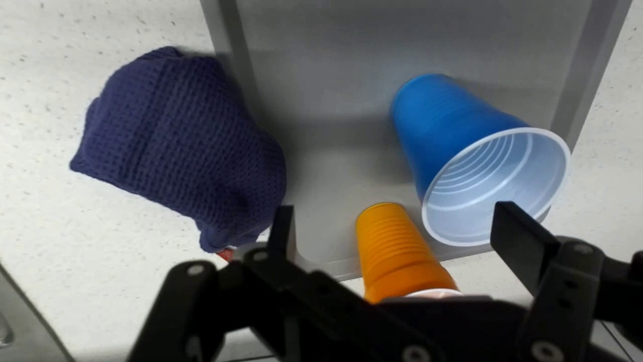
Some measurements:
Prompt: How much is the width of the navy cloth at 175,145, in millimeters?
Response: Just about 88 millimeters.

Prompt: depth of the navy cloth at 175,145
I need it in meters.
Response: Roughly 0.216 meters from the viewpoint.

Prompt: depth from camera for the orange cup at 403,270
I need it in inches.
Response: It's 11.9 inches away.

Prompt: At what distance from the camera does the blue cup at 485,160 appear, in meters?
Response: Looks like 0.268 meters.

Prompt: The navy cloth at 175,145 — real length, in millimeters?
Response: Maybe 148 millimeters.

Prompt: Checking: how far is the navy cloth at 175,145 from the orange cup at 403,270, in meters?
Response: roughly 0.200 meters

